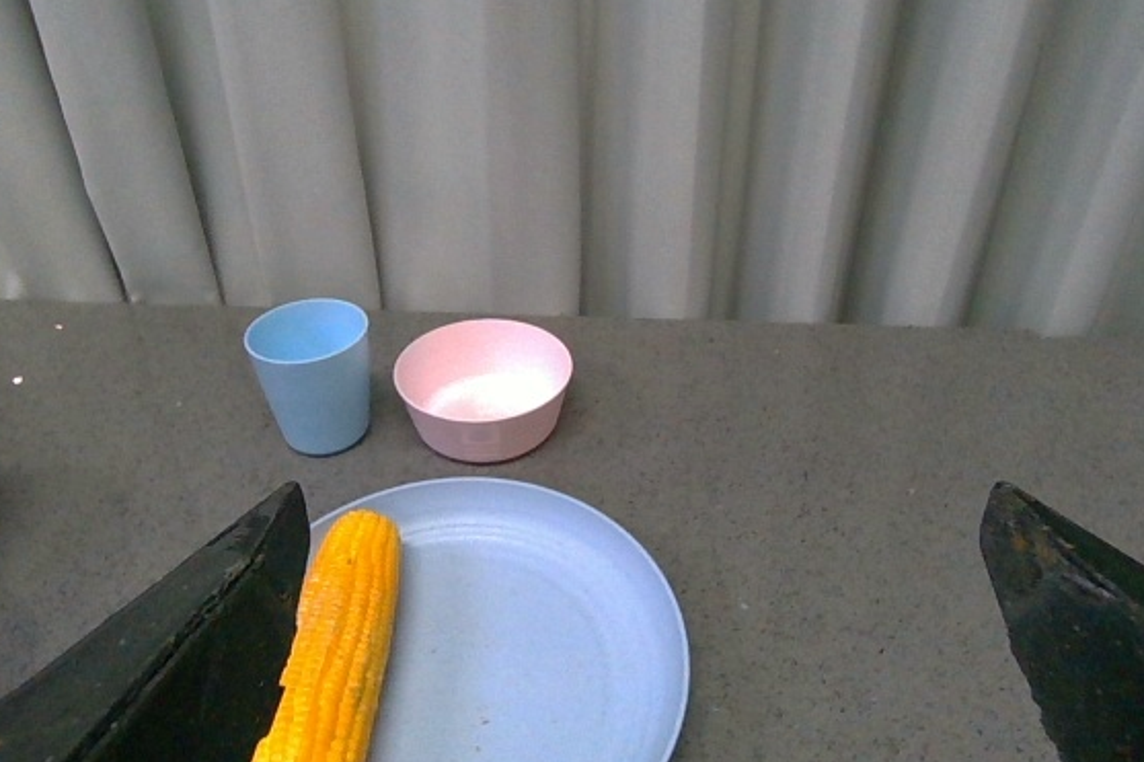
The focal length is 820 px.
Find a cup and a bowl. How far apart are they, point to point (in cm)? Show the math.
Cup: at (309, 374), depth: about 49.4 cm
Bowl: at (483, 385), depth: about 59.5 cm
Offset across the image: about 9.7 cm
Depth offset = 59.5 - 49.4 = 10.1 cm
Total distance = sqrt(offset across the image^2 + depth offset^2) = sqrt(9.7^2 + 10.1^2) = 14.0 cm
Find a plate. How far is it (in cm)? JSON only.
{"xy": [520, 639], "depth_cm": 40.7}
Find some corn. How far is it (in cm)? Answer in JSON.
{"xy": [331, 648], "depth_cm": 35.2}
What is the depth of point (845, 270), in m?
0.690
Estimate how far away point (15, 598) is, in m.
0.442
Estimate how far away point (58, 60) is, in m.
0.584
